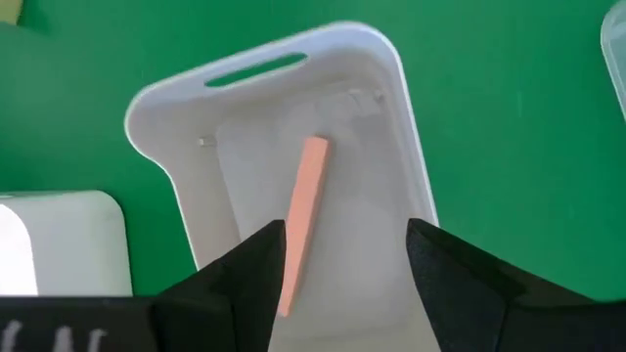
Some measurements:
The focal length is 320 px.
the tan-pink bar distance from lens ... 209 mm
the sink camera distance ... sink not visible
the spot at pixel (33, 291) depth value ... 181 mm
